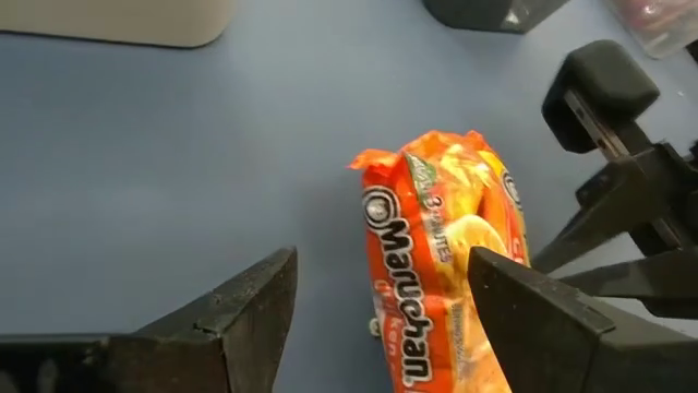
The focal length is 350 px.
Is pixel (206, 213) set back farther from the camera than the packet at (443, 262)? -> yes
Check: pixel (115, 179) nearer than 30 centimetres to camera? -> yes
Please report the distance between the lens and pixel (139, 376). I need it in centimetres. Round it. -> 4 centimetres
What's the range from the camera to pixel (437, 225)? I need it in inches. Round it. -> 4 inches
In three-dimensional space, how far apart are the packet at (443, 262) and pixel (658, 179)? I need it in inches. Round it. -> 5 inches
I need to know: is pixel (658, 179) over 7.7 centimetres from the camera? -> yes
